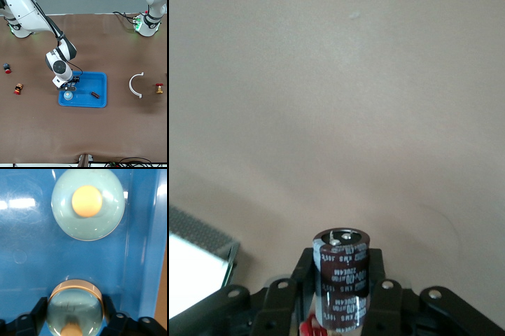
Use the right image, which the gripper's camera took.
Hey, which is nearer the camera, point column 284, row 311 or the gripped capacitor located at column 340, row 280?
Point column 284, row 311.
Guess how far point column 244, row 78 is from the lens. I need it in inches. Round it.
10 in.
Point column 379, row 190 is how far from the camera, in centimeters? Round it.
25 cm.
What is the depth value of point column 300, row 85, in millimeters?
253 mm.
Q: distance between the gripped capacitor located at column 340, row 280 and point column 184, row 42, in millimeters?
275 mm.
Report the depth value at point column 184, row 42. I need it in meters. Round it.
0.28 m.
